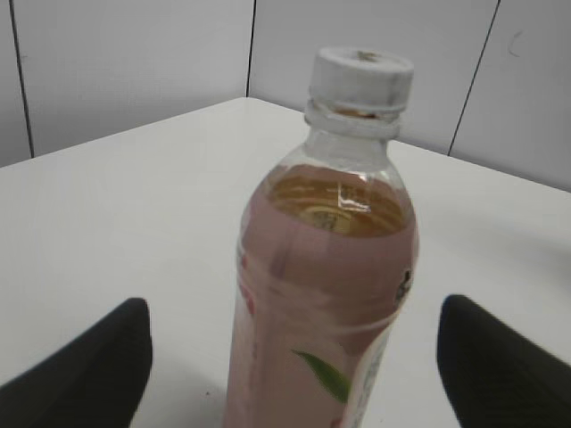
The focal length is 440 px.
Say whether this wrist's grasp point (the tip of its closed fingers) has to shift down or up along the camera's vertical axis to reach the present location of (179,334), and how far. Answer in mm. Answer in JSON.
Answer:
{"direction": "down", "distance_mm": 54}

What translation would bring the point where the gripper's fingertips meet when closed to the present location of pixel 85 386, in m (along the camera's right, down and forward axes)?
(-0.041, 0.000, -0.036)

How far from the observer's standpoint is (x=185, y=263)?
0.355 metres

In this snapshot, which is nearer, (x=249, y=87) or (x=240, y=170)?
(x=240, y=170)

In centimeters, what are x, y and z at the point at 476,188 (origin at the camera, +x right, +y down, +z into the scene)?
(25.0, -1.4, 57.6)

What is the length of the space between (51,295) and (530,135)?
624 millimetres

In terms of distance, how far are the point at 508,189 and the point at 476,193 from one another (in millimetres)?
60

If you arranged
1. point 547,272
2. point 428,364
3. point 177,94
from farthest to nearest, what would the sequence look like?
1. point 177,94
2. point 547,272
3. point 428,364

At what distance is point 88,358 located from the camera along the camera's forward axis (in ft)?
0.286

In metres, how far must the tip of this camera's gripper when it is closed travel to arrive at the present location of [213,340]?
0.186

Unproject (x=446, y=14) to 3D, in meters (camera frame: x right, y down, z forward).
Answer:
(0.226, -0.259, 0.621)

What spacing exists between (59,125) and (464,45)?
1.843ft

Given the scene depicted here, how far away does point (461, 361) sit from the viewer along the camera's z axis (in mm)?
106

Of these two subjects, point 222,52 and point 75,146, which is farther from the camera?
point 222,52

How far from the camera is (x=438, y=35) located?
2.086 ft

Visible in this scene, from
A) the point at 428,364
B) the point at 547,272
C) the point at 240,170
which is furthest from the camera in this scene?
the point at 240,170

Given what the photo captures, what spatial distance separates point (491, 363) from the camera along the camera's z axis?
93 mm

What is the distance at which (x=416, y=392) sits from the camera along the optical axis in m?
0.275

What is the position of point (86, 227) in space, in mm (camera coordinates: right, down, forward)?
(-169, 24, 376)

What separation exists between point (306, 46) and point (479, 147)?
0.323m

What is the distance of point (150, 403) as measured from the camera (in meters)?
0.243

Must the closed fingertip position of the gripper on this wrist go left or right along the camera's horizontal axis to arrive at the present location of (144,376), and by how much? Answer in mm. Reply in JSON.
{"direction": "left", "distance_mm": 39}

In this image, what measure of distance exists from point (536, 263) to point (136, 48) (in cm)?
56.4

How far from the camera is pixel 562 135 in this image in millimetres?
610

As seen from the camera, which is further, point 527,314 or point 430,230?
point 430,230

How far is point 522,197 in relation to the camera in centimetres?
57.0

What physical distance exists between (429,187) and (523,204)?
11.6cm
